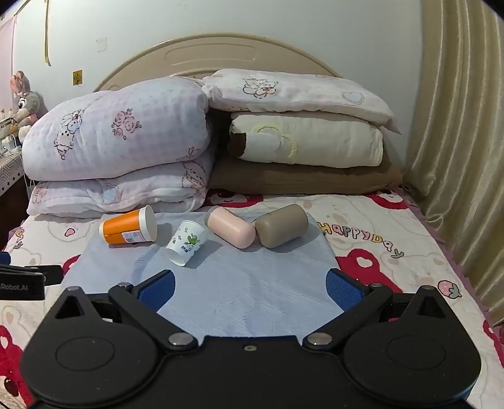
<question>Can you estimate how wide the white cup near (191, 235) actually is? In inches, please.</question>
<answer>Close to 2.3 in.</answer>
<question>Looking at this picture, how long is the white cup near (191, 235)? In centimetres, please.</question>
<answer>About 9.7 cm, I think.</answer>
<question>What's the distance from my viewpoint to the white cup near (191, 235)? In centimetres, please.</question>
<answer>It's 46.6 cm away.</answer>
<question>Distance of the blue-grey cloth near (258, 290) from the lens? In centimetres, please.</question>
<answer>I'd say 42.4 cm.</answer>
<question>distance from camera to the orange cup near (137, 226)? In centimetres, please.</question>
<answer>The orange cup near (137, 226) sits about 47.7 cm away.</answer>
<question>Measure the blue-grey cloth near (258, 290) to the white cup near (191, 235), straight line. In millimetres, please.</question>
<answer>roughly 173 mm</answer>
